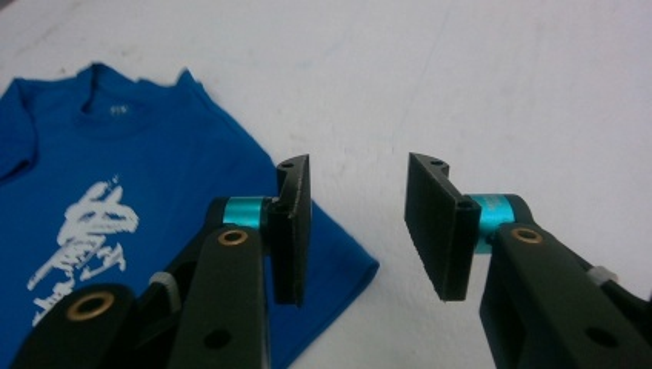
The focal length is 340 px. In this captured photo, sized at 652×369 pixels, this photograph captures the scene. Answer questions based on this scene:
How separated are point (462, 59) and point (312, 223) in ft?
0.47

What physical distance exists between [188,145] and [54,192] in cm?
10.9

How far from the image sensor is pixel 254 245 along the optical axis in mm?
70

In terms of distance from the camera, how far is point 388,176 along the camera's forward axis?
18.1 cm

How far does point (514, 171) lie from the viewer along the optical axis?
16.4 cm

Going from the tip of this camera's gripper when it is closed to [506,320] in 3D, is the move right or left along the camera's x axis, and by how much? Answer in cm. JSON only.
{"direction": "right", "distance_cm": 2.8}

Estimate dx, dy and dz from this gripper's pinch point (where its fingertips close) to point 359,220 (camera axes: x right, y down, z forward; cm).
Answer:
(0.8, 1.2, 5.9)

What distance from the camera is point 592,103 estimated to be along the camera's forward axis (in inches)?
6.84

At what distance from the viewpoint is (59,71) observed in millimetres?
354

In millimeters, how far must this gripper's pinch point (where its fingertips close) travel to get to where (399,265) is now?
58

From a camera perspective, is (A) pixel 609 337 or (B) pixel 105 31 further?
(B) pixel 105 31

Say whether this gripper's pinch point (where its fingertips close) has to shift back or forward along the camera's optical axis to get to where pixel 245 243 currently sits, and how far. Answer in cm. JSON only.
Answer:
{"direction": "back", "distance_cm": 4.2}

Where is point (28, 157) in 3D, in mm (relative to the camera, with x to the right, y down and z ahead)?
(-239, -21, 267)

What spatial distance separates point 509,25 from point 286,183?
8.34 inches

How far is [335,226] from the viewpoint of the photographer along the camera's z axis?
167 mm

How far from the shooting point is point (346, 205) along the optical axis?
178 millimetres

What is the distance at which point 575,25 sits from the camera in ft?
0.68

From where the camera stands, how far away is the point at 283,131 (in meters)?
0.22

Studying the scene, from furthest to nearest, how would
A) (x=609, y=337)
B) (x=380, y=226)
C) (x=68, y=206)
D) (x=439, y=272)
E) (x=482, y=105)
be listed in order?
(x=68, y=206) → (x=482, y=105) → (x=380, y=226) → (x=439, y=272) → (x=609, y=337)

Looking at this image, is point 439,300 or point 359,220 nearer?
point 439,300

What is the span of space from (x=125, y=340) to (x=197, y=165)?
17.2 cm

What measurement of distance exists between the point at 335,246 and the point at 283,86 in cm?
13.6

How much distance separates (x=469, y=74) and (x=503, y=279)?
0.567 feet

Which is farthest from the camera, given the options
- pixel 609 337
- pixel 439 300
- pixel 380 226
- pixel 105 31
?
pixel 105 31

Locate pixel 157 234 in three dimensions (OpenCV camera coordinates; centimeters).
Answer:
(-9.8, 2.9, 19.3)

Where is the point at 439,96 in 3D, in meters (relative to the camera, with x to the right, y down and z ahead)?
(0.069, -0.053, 0.203)

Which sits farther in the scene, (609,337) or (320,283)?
(320,283)
